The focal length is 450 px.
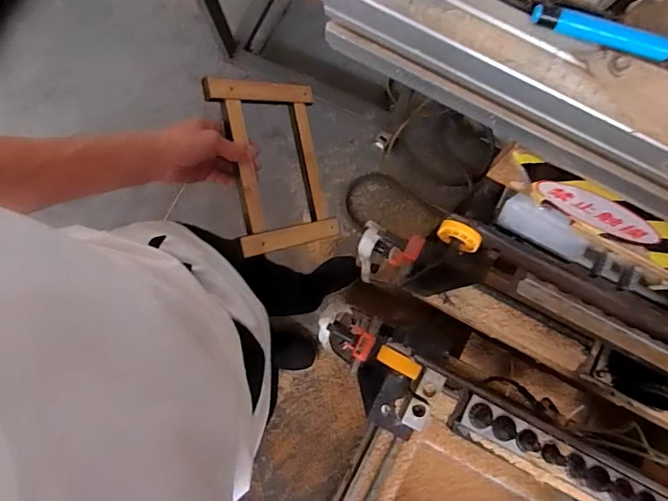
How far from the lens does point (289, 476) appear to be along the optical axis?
146.0 centimetres

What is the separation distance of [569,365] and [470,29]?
2.926 feet

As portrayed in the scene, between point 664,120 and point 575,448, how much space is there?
0.500 m

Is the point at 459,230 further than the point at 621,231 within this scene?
Yes

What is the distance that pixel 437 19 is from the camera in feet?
0.866

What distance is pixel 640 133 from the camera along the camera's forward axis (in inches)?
9.93

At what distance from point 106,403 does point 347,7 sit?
26.5cm

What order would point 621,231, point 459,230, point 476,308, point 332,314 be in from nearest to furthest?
point 621,231 < point 459,230 < point 476,308 < point 332,314

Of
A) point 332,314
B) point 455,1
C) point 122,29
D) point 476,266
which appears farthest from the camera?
point 122,29

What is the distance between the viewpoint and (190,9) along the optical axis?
5.501 feet

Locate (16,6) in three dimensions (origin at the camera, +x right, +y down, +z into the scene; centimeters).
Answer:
(-124.2, -96.3, 182.8)

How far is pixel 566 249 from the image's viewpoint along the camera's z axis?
496 mm

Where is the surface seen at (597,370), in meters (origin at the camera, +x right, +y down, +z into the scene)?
(0.522, 0.236, 0.878)

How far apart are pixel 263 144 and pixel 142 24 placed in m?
0.702

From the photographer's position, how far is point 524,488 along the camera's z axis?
137.1 centimetres

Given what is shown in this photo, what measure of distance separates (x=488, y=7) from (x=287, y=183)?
4.533 feet

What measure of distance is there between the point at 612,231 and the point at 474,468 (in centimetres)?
124.5

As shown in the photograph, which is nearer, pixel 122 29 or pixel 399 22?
pixel 399 22

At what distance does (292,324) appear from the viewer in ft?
4.889

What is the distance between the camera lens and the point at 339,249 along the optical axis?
1.526 m

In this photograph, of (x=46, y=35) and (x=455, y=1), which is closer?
(x=455, y=1)

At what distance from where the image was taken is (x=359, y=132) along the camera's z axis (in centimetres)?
157.9

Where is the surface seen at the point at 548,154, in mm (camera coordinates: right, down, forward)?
(159, -71, 324)
